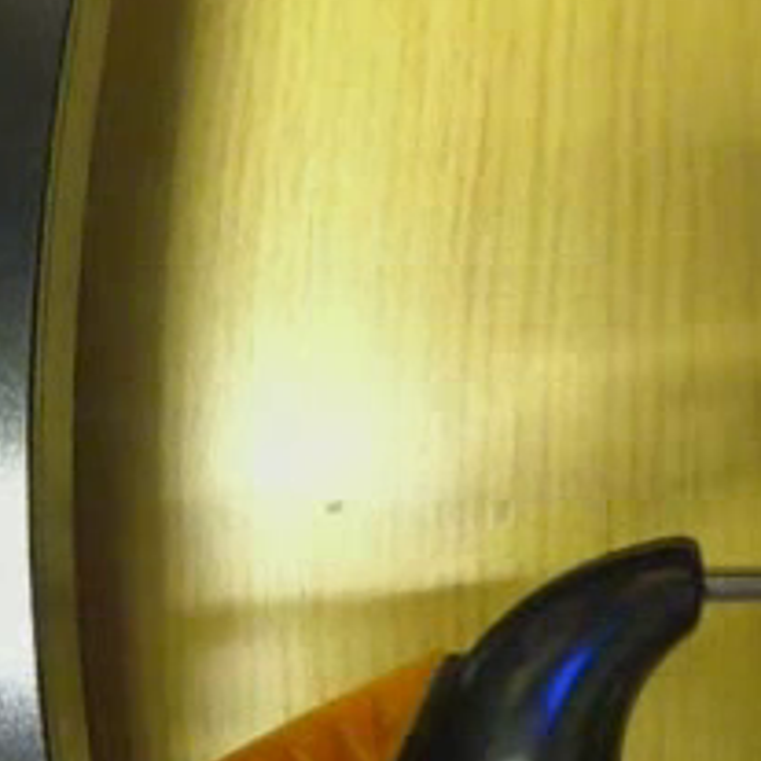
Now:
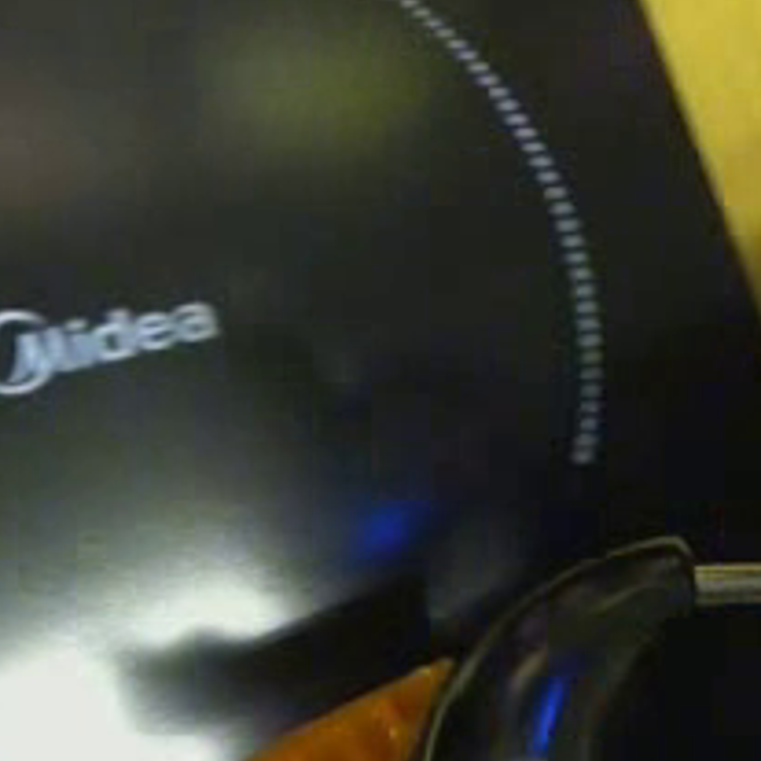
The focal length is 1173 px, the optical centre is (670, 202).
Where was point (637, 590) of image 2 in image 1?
on the gripper
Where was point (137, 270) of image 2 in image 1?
out of view
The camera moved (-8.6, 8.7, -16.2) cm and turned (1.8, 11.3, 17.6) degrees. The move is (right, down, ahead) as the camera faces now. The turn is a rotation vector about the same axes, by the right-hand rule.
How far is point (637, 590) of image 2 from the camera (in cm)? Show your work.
Match in image 1: it moves with the camera, so can't triangulate
Estimated depth ≈ 11.3 cm
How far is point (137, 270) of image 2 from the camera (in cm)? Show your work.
Match in image 1: out of view, so can't triangulate
Estimated depth ≈ 21.1 cm
